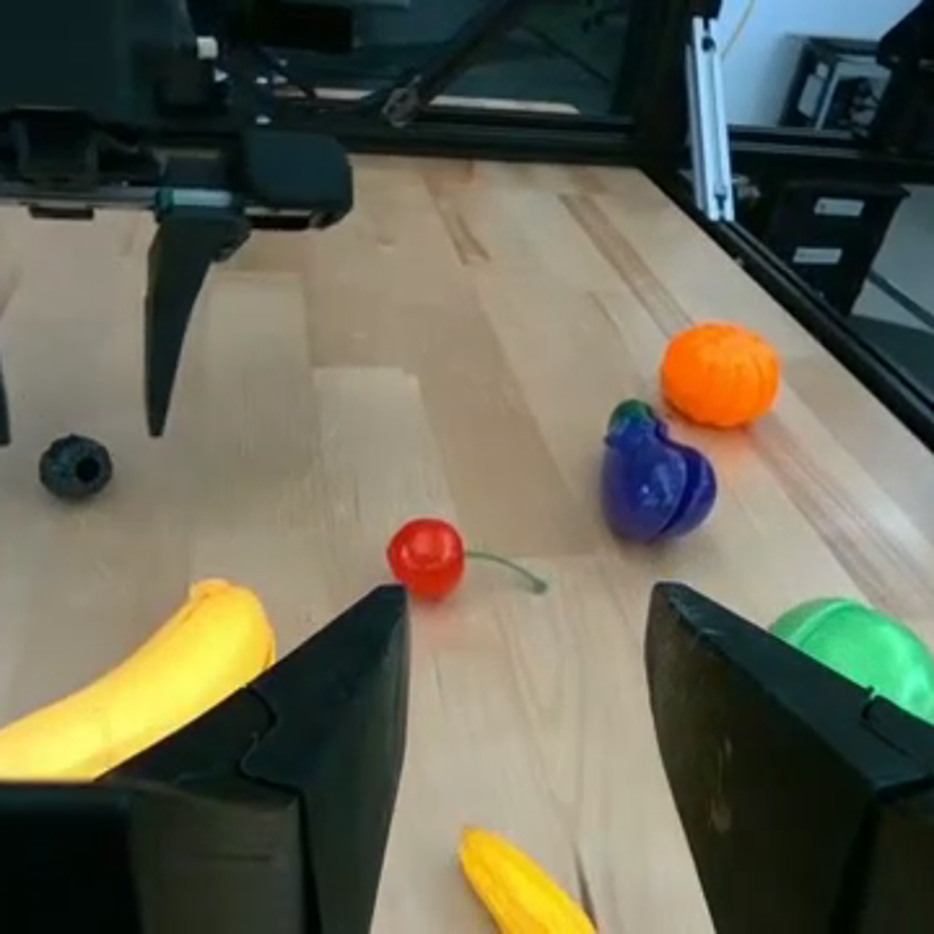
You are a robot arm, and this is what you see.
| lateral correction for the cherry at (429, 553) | left |
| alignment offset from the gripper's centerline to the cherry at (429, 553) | 1.8 cm to the left, 5.8 cm down |
